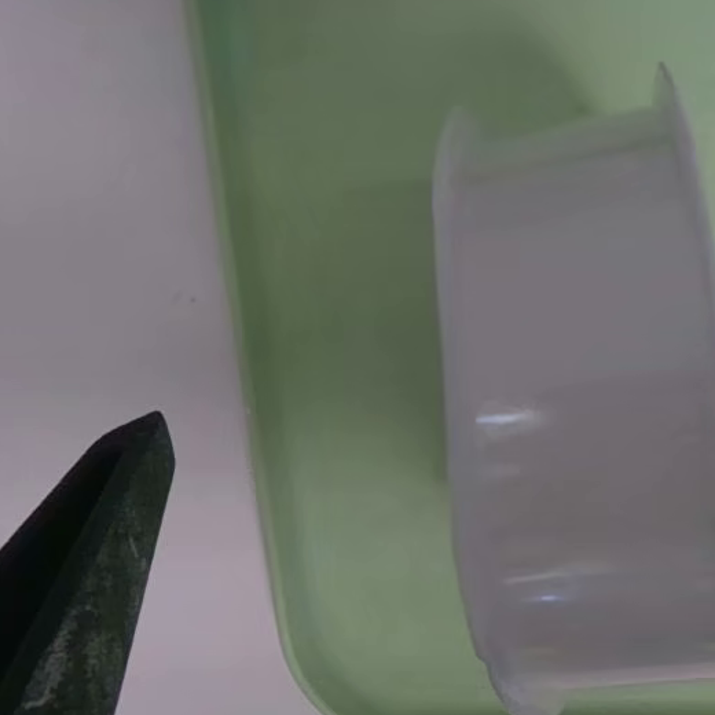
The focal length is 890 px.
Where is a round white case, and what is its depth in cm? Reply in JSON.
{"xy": [589, 402], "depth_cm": 10.6}
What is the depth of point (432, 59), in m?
0.19
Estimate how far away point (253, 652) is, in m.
0.24
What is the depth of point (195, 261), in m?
0.21
